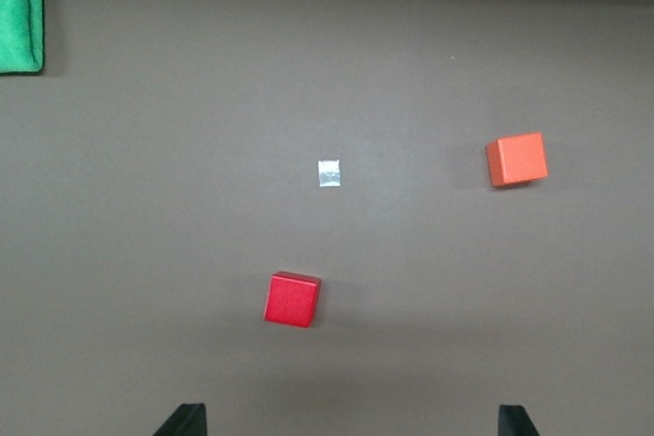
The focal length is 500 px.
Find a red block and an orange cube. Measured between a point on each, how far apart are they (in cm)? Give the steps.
Red block: pixel (292, 291), depth: about 51.9 cm
Orange cube: pixel (518, 154), depth: about 53.0 cm
Gap in the image plane: about 28.1 cm
Depth gap = 53.0 - 51.9 = 1.1 cm
Straight-line distance = sqrt(gap in the image plane^2 + depth gap^2) = sqrt(28.1^2 + 1.1^2) = 28.1 cm
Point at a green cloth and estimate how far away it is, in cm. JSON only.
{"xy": [8, 14], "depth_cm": 53.4}
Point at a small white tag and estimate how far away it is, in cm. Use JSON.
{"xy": [328, 167], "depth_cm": 56.9}
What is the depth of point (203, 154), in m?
0.560
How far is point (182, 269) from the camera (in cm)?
56.0
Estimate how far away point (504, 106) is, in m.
0.578
